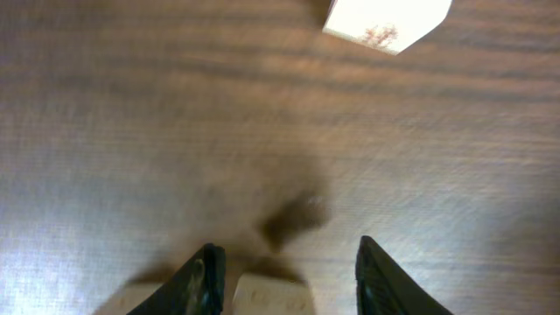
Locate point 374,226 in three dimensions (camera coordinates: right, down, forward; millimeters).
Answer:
(38, 28, 116)

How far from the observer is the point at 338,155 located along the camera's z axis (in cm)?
11.4

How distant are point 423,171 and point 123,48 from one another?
0.129m

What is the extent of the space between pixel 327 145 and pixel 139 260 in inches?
3.56

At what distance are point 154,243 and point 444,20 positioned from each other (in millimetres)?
147

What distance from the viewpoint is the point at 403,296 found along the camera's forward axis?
65mm

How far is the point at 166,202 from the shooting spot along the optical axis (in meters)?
0.115

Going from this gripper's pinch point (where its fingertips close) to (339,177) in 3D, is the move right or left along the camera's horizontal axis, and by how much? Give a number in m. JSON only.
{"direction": "right", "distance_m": 0.025}

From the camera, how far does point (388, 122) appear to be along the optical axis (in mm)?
113

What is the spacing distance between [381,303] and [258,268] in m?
0.053

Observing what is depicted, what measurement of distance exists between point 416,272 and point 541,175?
6.5 cm

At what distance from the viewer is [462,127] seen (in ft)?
0.373

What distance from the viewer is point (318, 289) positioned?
0.387 ft

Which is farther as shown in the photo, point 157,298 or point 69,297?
point 69,297

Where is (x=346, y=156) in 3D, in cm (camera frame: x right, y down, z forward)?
(2.6, -0.1, 11.4)

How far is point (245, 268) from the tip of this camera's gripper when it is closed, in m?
0.028

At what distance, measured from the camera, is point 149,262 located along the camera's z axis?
0.383 ft

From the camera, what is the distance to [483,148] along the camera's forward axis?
0.375 feet

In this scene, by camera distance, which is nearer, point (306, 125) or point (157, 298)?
point (157, 298)

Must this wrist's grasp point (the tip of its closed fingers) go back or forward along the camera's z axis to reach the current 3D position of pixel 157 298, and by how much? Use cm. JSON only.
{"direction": "back", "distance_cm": 2.9}

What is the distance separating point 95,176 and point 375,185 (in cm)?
11.3

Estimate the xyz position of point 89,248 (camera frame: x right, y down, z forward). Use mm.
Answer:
(-79, 38, 116)

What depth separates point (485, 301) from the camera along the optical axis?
0.119 metres

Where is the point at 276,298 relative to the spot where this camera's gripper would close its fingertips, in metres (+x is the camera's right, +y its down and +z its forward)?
(-0.001, 0.023, 0.019)
